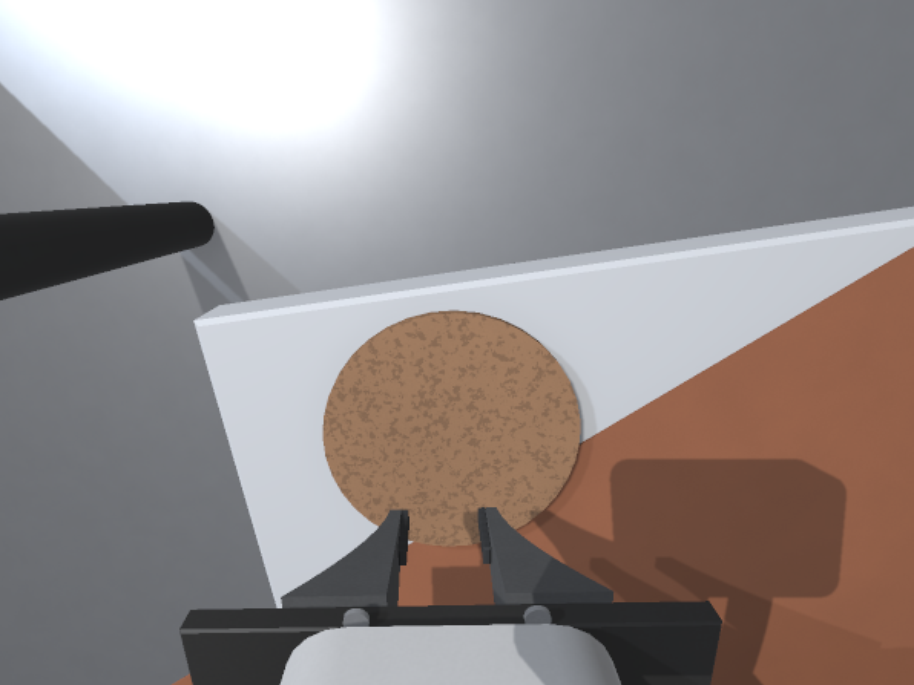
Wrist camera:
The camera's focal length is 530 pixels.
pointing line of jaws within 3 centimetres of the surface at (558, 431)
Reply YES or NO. NO
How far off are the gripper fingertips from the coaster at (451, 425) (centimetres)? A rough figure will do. It measures 4 centimetres.
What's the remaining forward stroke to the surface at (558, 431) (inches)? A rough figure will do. Around 2 inches forward.
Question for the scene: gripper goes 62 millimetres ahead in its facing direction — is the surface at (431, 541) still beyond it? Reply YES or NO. NO
